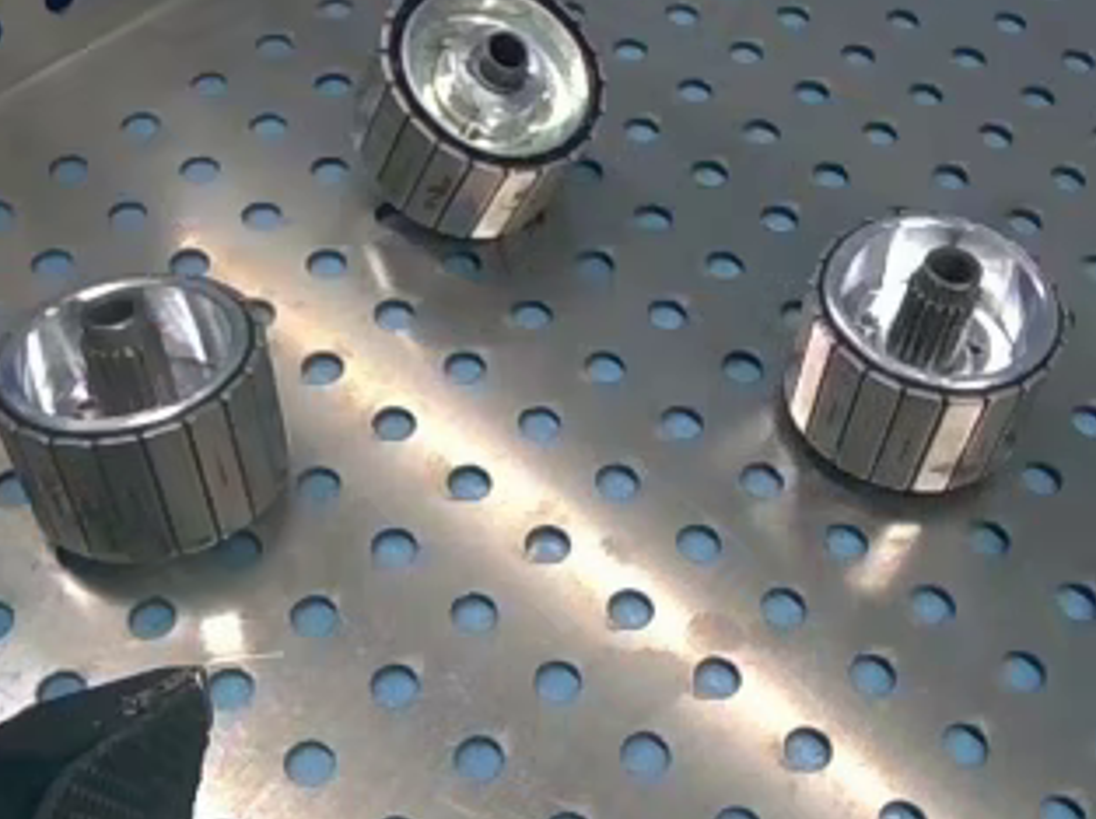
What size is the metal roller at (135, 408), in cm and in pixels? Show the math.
Real span ≈ 4.0 cm
Endpoints: (104, 284), (172, 555)
Span in the image = sqrt((172 - 104)^2 + (555 - 284)^2) = 279 px
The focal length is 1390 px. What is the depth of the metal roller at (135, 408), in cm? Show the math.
Depth = focal length * real span / span in the image = 1390 * 4.0 / 279 = 19.9 cm
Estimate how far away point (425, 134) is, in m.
0.218
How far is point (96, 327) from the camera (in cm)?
19.1
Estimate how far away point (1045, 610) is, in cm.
21.0
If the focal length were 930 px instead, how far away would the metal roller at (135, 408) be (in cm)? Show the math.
Depth = focal length * real span / span in the image = 930 * 4.0 / 279 = 13.3 cm
